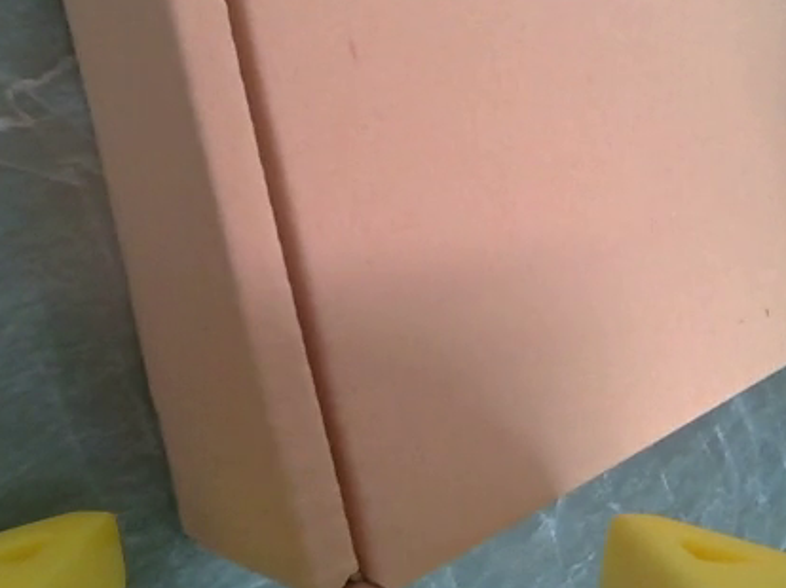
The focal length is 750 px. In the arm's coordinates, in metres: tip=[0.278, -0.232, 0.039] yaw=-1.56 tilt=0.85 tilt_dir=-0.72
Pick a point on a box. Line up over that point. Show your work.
Box: at (477, 105)
Going straight down, the gripper lands at: (360, 549)
Error right in the image: about 0.009 m
Error up in the image: about 0.056 m
Image right, in the arm's axes = (cos(yaw), sin(yaw)) = (cos(-1.56), sin(-1.56)) = (0.011, -1.000)
Image up, in the arm's axes = (-sin(yaw), cos(yaw)) = (1.000, 0.011)
Move = error right * image right + error up * image up = 0.009 * (0.011, -1.000) + 0.056 * (1.000, 0.011) = (0.056, -0.008) m
Goal = tip + move = (0.278, -0.232) + (0.056, -0.008) = (0.334, -0.240) m
Distance to move = sqrt(0.056^2 + (-0.008)^2) = 0.057 m
Lined up before moving (within 0.02 m)? 0.057 >= 0.02, so no
